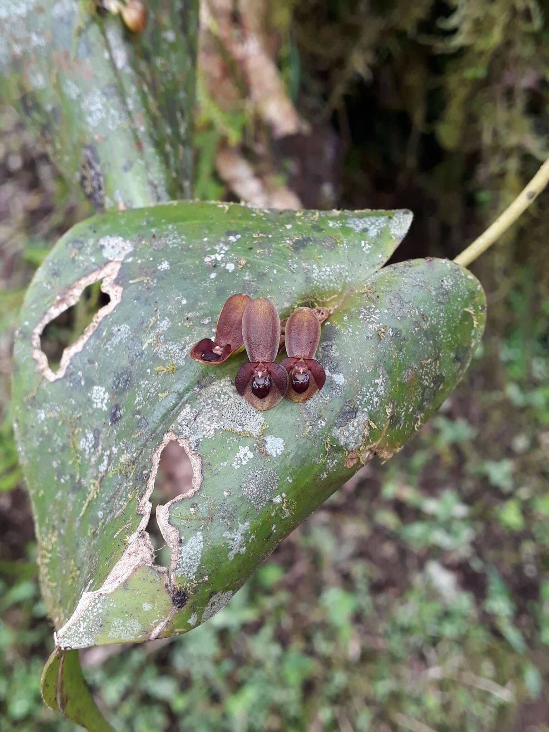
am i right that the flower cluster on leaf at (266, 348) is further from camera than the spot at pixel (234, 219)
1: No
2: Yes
1
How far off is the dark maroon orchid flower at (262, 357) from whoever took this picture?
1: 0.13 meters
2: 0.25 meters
1
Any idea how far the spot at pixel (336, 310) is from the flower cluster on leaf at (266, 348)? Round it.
0.02 meters.
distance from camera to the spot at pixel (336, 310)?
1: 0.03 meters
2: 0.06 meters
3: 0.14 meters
3
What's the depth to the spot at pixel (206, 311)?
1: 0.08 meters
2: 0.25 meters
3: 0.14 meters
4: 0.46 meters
3
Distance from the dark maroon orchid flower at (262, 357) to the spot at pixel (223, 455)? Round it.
0.02 meters.
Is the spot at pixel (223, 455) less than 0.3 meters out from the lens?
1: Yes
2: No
1
